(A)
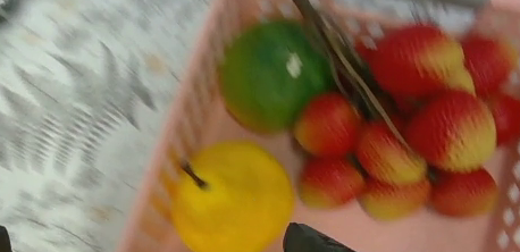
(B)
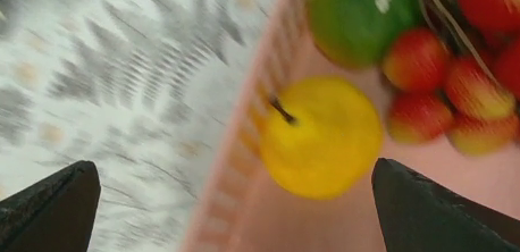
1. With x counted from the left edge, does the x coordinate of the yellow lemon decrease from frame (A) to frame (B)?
no
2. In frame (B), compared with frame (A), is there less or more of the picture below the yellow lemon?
more
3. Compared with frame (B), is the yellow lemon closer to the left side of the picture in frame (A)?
yes
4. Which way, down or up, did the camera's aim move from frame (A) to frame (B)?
down
